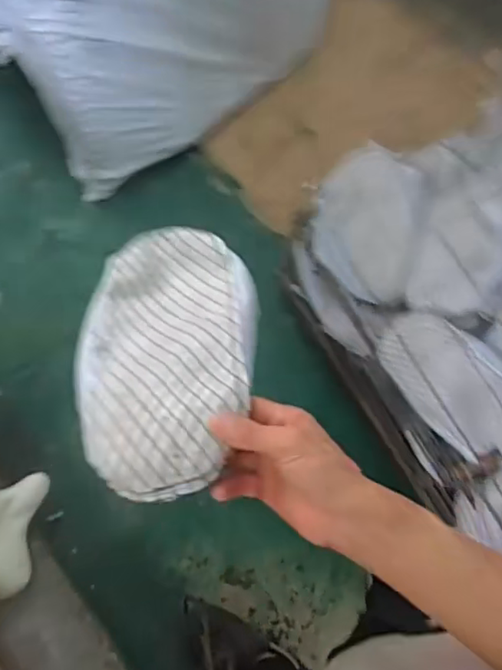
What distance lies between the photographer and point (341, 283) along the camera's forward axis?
1204 mm

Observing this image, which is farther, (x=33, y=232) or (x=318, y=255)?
(x=33, y=232)

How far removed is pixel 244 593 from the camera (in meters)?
1.438

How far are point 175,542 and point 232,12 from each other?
1.284 meters

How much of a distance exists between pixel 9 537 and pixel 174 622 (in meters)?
0.436

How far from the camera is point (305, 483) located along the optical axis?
0.452 meters

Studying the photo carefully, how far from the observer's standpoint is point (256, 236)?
1483 mm

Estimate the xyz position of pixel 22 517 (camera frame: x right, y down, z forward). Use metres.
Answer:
(-0.469, 0.371, 1.270)

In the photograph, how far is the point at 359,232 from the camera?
3.891ft

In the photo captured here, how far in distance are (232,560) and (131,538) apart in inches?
9.59

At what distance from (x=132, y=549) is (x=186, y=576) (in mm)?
141

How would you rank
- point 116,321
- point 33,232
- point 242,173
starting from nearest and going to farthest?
point 116,321 < point 33,232 < point 242,173

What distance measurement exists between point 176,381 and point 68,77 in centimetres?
119.3

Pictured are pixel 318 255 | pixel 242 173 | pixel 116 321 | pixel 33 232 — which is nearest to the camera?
pixel 116 321

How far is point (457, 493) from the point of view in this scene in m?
1.201

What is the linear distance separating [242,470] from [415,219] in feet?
2.723

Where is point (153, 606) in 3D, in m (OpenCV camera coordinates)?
(-0.224, 0.619, 1.436)

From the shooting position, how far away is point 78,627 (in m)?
1.273

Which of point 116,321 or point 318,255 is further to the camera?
point 318,255

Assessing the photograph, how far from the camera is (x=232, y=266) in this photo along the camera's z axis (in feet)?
2.079

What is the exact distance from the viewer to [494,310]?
3.753ft

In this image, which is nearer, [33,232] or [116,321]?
[116,321]

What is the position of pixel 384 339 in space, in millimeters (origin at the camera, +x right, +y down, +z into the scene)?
(242, 6, 1103)
